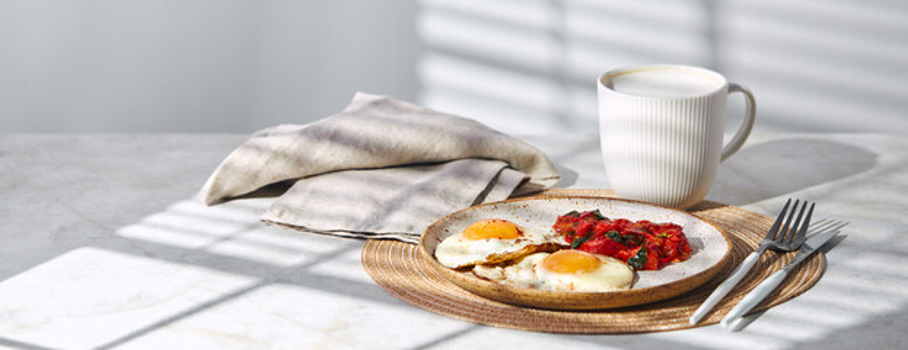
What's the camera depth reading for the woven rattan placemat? Approx. 1.17 metres.
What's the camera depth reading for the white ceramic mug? Approx. 1.35 metres.
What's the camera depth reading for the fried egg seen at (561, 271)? Approx. 1.19 metres.
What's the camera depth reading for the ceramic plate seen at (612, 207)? Approx. 1.36 metres.
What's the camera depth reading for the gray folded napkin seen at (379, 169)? Approx. 1.50 metres.
